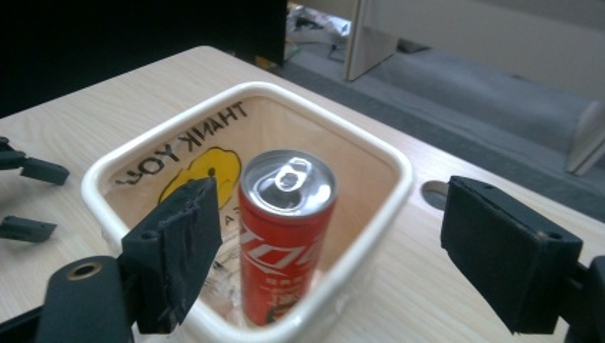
Question: Length of the straight line joining the white square tub at pixel (395,179) and the red drink can at pixel (286,229)?
Answer: 8.5 centimeters.

Question: What's the distance to the white square tub at pixel (395,179) from the camera position?
Answer: 20.2 centimeters.

Question: Would you say the red drink can at pixel (286,229) is behind the surface at (323,136), depth-wise, from the camera's view?
Answer: No.

